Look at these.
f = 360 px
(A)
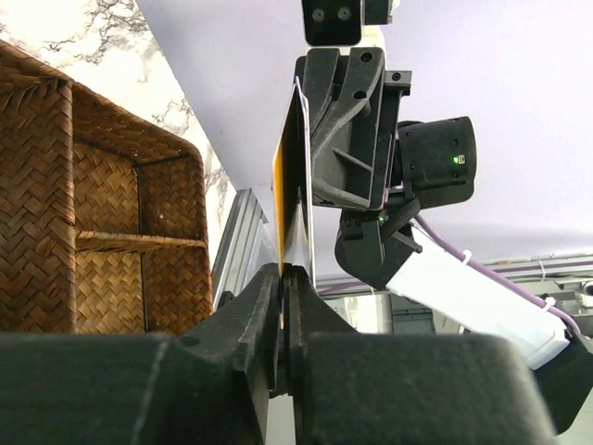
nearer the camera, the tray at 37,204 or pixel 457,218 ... tray at 37,204
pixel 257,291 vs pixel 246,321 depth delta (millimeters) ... 23
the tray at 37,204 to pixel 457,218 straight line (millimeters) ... 639
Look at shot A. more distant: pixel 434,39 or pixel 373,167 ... pixel 434,39
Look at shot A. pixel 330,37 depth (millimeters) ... 254
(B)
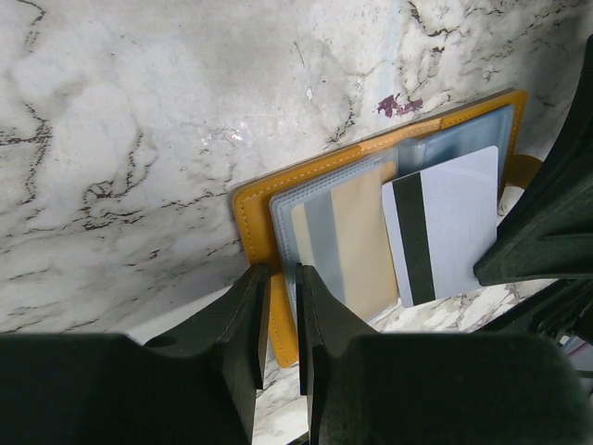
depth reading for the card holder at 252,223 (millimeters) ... 139
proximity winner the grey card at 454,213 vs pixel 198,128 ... pixel 198,128
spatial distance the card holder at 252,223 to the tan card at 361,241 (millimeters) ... 55
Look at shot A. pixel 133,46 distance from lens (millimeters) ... 400
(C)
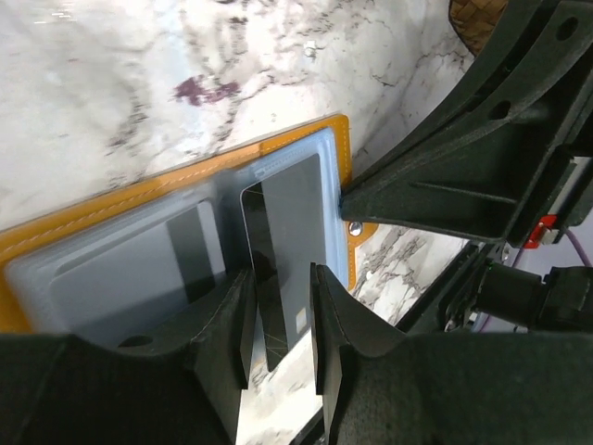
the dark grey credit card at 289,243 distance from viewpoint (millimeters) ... 158
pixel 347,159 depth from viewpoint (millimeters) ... 191
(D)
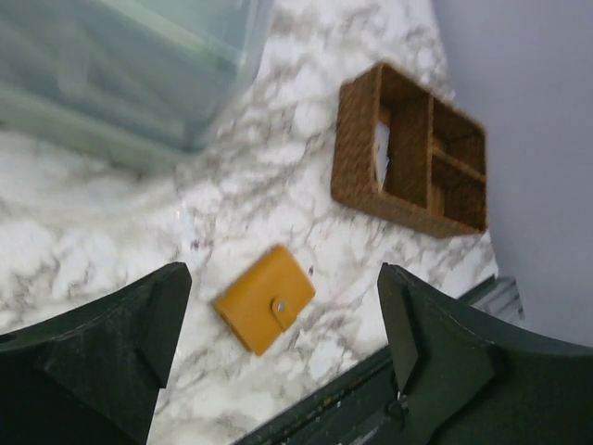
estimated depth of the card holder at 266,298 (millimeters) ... 395
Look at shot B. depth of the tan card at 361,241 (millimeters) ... 168
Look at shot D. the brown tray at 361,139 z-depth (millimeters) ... 465
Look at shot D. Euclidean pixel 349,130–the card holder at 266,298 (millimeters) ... 251
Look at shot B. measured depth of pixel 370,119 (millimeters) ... 150
